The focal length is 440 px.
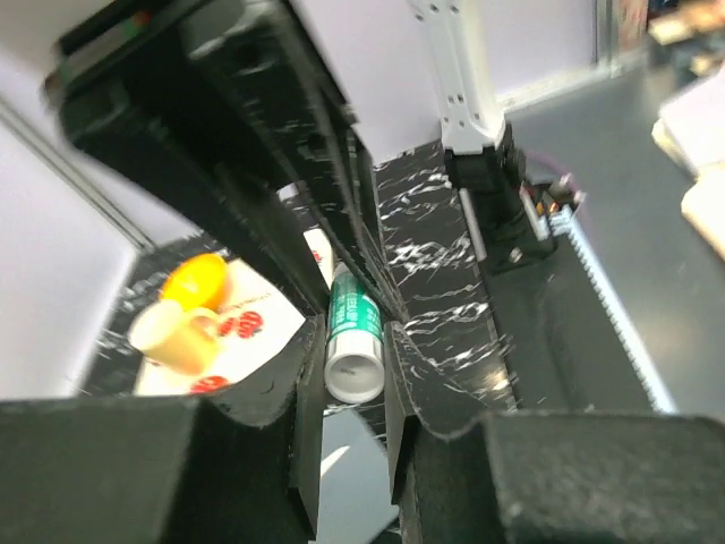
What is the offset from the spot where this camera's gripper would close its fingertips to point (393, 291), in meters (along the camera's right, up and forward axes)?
(0.014, 0.013, 0.034)

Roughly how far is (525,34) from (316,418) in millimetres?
818

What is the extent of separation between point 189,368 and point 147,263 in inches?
15.71

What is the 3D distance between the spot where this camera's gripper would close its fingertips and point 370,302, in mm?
19

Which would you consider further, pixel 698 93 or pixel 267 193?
pixel 698 93

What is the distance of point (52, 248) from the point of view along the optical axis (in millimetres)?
828

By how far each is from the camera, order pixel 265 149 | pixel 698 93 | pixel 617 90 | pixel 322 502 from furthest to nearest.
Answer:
pixel 617 90 → pixel 698 93 → pixel 322 502 → pixel 265 149

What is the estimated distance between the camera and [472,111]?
1.515 ft

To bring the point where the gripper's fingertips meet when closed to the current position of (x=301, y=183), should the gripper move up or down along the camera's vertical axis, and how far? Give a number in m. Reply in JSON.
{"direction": "up", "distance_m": 0.049}

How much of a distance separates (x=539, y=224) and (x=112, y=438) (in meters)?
0.602

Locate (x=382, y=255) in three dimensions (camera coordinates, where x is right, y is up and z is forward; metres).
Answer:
(0.007, 0.008, 0.183)

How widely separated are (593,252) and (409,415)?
53.4cm

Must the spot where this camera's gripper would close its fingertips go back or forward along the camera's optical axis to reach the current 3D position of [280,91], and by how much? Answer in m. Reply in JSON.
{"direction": "back", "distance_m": 0.029}

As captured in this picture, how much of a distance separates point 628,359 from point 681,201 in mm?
229

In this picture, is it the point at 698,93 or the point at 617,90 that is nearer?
the point at 698,93

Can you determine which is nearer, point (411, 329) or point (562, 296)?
point (562, 296)

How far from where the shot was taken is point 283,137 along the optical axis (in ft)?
0.428

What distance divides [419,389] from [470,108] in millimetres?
432

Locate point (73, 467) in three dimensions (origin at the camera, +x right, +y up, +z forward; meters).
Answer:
(-0.021, -0.014, 0.031)

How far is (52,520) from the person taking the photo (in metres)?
0.029

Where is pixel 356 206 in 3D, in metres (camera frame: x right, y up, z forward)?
(-0.003, 0.026, 0.169)

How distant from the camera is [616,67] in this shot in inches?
29.12

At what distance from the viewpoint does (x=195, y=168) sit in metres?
0.131

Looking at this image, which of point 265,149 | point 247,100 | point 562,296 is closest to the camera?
point 247,100

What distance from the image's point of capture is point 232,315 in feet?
2.346

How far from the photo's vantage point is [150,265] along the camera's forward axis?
93.0 centimetres

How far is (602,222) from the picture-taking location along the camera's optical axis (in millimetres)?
554
